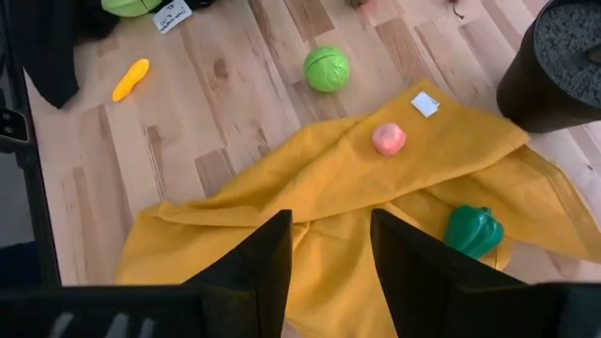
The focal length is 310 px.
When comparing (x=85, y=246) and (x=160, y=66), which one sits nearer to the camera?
(x=85, y=246)

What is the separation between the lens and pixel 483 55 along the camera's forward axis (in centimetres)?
36.1

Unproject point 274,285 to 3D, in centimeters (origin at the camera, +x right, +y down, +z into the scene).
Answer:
(-0.8, 2.9, 7.5)

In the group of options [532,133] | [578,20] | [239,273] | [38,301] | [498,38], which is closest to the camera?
[38,301]

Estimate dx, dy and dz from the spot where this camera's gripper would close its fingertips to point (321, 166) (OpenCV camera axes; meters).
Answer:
(0.005, -0.022, 0.206)

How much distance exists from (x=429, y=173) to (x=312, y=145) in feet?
0.407

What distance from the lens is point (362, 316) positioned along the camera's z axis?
0.985ft

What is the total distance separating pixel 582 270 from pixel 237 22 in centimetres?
47.8

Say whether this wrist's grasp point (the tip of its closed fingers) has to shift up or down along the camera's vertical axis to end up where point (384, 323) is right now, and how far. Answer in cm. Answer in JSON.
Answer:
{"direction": "down", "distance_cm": 13.3}

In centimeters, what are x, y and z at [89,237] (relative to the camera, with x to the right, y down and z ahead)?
(-24.8, 7.7, 34.6)

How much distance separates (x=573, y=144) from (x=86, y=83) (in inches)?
23.04

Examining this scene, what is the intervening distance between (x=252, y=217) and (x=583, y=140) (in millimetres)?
366

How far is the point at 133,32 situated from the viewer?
1.328ft

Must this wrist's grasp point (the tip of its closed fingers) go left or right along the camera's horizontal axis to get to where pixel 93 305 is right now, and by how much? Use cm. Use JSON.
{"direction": "left", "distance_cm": 3.6}

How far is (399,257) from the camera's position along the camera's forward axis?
7.9 centimetres

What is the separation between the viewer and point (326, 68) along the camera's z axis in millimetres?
330

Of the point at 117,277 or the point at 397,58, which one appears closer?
the point at 117,277

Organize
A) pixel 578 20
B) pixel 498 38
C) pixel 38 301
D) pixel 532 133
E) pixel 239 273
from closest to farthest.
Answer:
pixel 38 301
pixel 239 273
pixel 578 20
pixel 532 133
pixel 498 38

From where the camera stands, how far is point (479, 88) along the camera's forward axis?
35.2 cm

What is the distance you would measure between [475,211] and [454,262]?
0.830 feet

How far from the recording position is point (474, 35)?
368 mm

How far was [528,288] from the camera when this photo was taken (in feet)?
0.130

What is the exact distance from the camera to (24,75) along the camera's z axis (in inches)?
15.89

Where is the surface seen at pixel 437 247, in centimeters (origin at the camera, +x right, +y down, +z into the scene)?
(3.2, 1.9, 7.4)

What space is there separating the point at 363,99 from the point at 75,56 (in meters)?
0.386

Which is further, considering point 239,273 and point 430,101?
point 430,101

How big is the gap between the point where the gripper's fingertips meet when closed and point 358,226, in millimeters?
217
